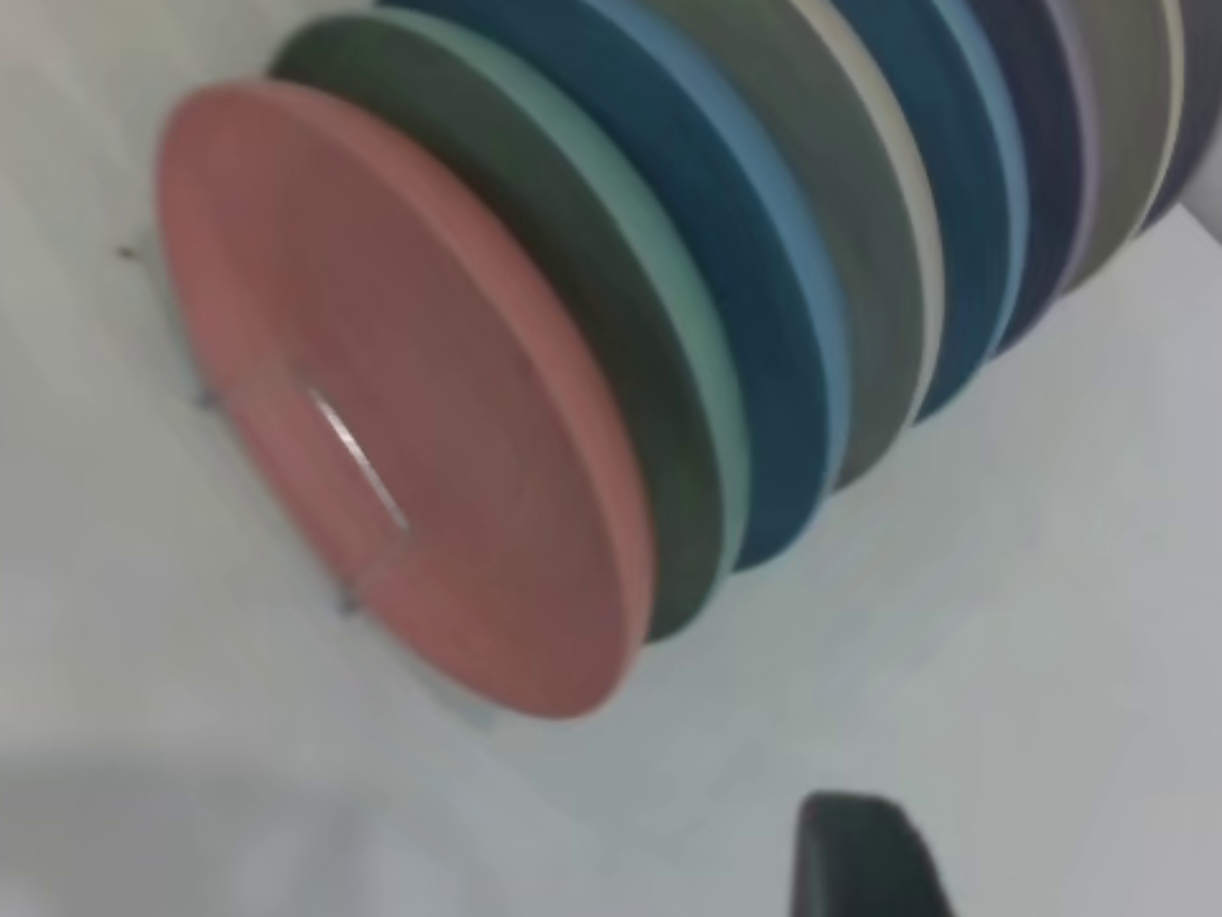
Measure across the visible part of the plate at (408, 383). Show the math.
Actual size ≈ 18.8 cm
Opposite edges: (212, 89), (612, 689)
Size in pixels = sqrt((612 - 212)^2 + (689 - 89)^2) = 721 px
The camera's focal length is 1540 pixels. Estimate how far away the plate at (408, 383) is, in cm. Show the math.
Depth = focal length * actual size / size in pixels = 1540 * 18.8 / 721 = 40.2 cm
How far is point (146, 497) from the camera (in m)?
0.514
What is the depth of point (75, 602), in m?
0.502
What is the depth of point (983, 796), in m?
0.596
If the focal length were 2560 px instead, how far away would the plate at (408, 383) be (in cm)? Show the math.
Depth = focal length * actual size / size in pixels = 2560 * 18.8 / 721 = 66.8 cm
